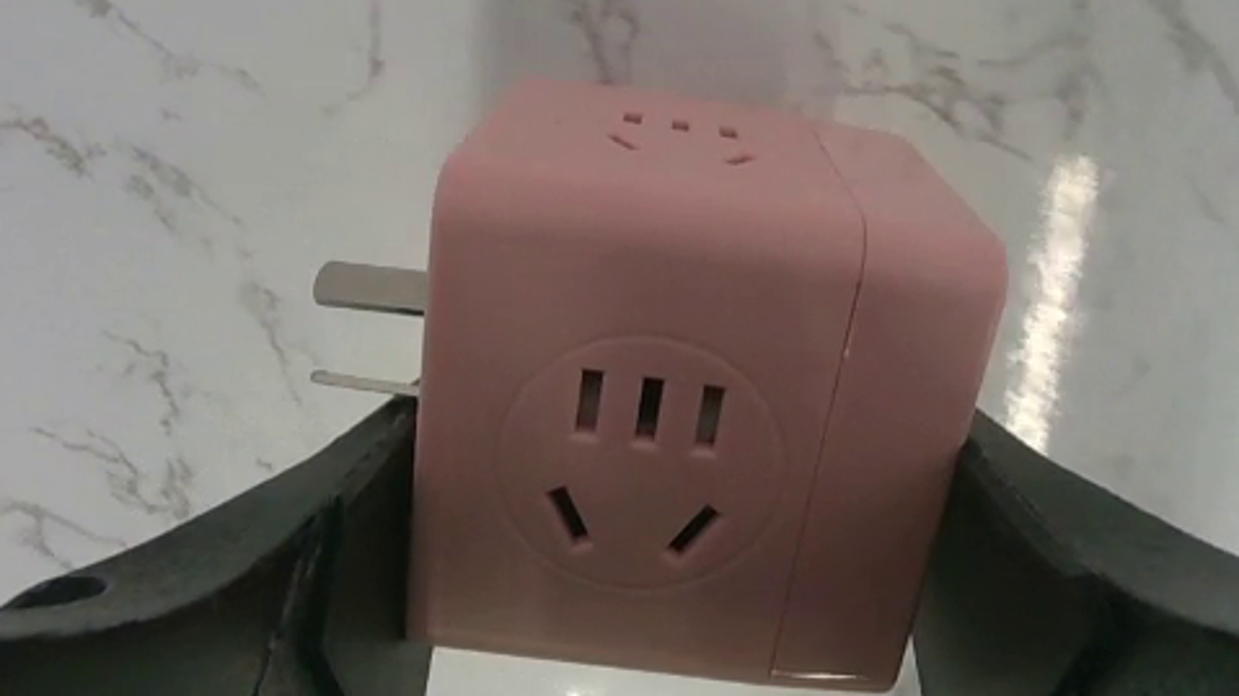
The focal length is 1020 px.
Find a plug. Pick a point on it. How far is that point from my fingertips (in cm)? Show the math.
Where the fingertips would meet: at (679, 397), depth ≈ 14.9 cm
Plug: at (712, 329), depth ≈ 10.4 cm
Forward = object depth - fingertip depth = 10.4 - 14.9 = -4.5 cm
Right of the fingertips ≈ 0.4 cm
Down from the fingertips ≈ -1.2 cm
Total distance = sqrt(forward^2 + right^2 + down^2) = sqrt((-4.5)^2 + 0.4^2 + (-1.2)^2) = 4.7 cm
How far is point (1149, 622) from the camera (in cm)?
6.4
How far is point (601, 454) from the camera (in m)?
0.108
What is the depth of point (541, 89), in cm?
14.6
